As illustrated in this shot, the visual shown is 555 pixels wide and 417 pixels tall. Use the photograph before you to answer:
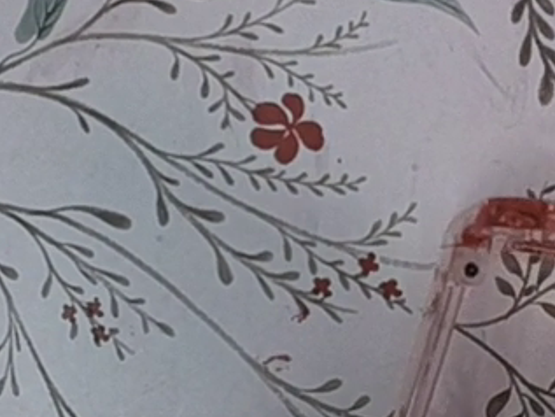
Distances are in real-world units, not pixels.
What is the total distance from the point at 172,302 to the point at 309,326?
0.028 metres

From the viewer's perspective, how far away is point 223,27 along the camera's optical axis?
12.2cm

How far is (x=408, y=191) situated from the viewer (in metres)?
0.114

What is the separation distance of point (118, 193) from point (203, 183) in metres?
0.019

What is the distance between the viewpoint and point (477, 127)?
0.369 ft

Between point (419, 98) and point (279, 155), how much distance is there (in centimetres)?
3.0

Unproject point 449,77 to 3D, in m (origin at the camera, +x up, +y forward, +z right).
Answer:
(0.026, 0.114, 0.034)

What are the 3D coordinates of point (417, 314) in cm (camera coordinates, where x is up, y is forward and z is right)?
(-2.0, 11.2, 2.7)

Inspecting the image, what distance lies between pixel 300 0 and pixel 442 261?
0.197 feet

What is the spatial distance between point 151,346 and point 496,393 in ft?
0.232

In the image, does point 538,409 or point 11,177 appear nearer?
point 538,409

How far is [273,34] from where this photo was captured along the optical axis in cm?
12.0

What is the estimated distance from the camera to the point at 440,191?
113mm

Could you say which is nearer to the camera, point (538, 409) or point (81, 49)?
point (538, 409)

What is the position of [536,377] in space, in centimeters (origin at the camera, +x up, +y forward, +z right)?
(-3.2, 10.7, 5.1)

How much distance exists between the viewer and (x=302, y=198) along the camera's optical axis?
4.60 inches

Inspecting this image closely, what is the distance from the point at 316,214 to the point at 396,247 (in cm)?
1.7

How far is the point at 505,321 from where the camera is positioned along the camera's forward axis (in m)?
0.109

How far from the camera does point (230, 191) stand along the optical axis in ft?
0.391

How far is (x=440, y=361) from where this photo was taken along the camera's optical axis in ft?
0.362
